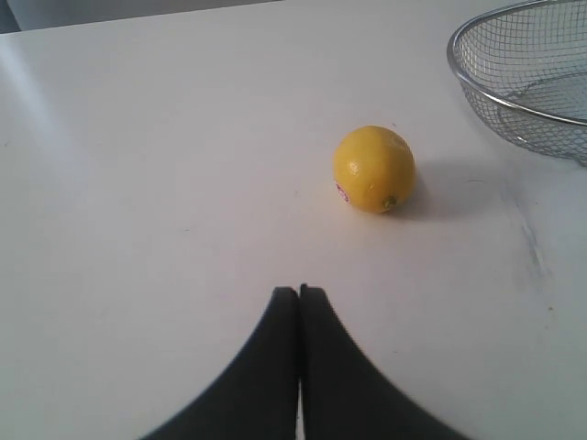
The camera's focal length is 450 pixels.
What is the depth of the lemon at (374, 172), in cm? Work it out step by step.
True size ≈ 5.9 cm
Endpoints: (374, 126), (374, 212)
Size in the image = 212 − 126 = 86 px
Depth = focal length × true size ÷ size in the image = 450 × 5.9 ÷ 86 = 30.9 cm
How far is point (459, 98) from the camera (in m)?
0.428
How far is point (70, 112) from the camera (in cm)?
46.7
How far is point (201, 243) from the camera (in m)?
0.311
